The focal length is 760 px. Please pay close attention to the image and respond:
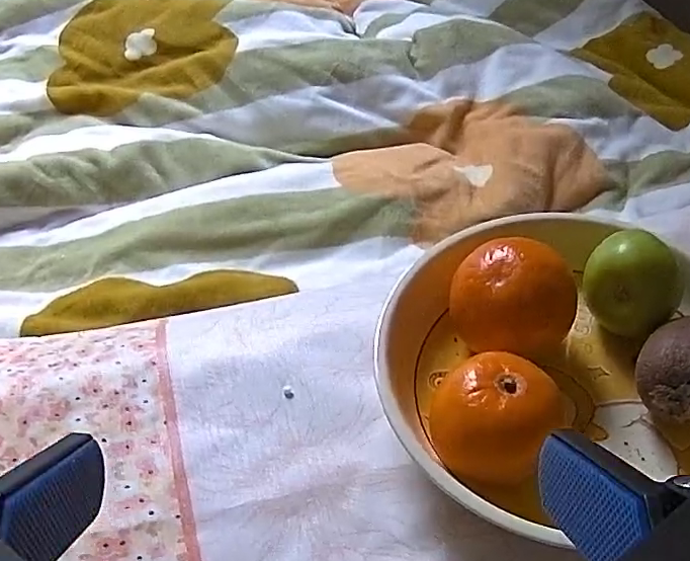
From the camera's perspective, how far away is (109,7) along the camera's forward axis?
97.1 cm

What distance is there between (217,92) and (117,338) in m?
0.513

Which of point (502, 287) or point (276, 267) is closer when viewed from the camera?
point (502, 287)

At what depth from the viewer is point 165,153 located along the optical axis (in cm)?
80.3

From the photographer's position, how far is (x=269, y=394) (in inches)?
14.34

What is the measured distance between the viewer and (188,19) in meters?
0.924

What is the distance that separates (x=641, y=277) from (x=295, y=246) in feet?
1.321

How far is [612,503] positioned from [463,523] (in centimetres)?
21.2

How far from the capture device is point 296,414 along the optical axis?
1.163 feet

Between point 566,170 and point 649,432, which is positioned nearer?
point 649,432

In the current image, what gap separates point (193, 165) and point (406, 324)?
49.4 centimetres

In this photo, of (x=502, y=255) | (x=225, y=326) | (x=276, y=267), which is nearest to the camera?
(x=502, y=255)

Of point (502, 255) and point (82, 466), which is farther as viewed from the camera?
point (502, 255)

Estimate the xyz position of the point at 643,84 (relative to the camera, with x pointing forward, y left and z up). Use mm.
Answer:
(897, -386, 250)

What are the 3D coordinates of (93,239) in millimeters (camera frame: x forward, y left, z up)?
(728, 252, 41)

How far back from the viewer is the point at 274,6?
0.935 meters

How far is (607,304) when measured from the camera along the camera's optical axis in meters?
0.355

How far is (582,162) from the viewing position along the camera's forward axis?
77.0 cm

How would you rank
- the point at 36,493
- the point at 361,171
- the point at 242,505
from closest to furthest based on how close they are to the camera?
the point at 36,493 → the point at 242,505 → the point at 361,171

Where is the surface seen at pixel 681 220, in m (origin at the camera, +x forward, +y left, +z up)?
(0.457, -0.219, 0.039)

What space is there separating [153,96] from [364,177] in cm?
29.8

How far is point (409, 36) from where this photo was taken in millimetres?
922

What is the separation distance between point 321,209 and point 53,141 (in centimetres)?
35.0
